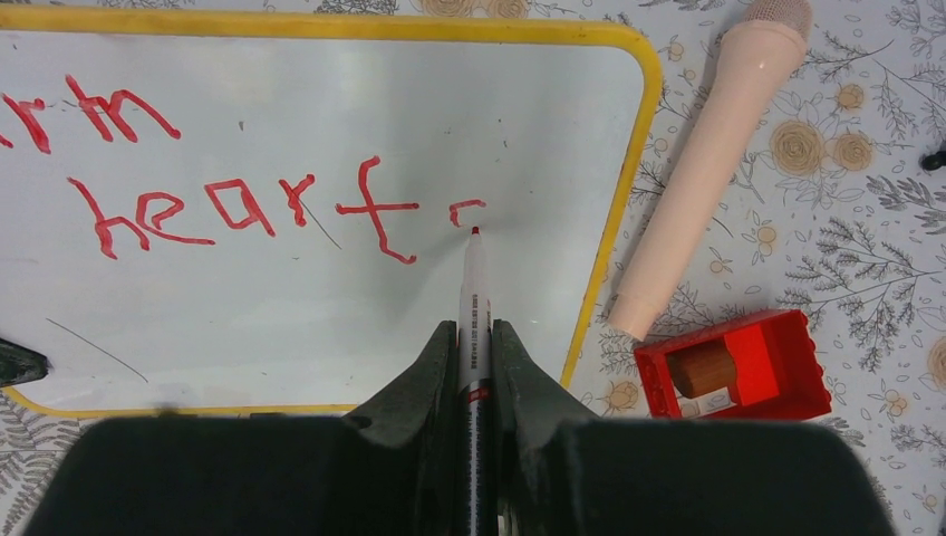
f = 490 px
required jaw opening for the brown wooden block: 38 mm
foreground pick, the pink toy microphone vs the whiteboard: the whiteboard
